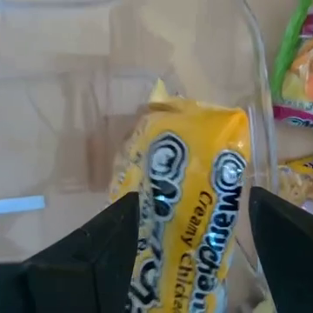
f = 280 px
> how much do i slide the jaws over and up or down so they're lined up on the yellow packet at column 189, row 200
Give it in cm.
left 0.3 cm, then up 0.7 cm
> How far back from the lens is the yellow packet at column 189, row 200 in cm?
about 9.6 cm
